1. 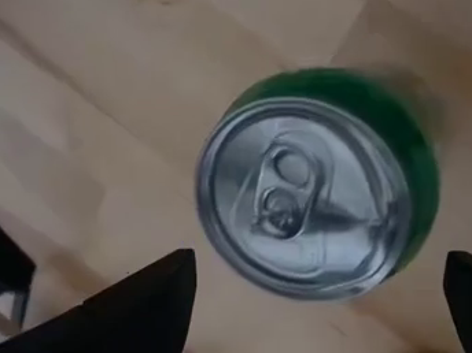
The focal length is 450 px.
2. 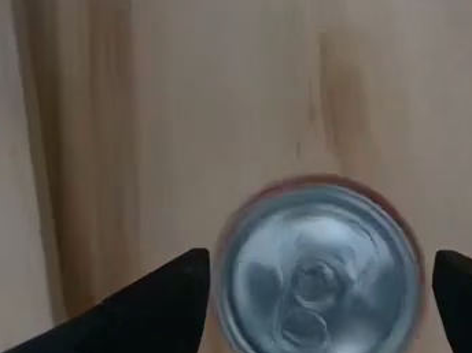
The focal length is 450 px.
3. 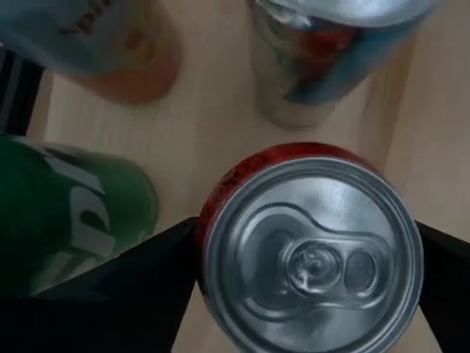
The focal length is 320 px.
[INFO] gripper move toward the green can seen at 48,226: 7.5 cm to the left, then 1.2 cm up, then 1.6 cm back.
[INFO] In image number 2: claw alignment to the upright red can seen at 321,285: 0.1 cm to the left, then 0.6 cm down.
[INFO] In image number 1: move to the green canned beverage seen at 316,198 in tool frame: 0.3 cm to the left, then 2.0 cm up, then 0.2 cm back.
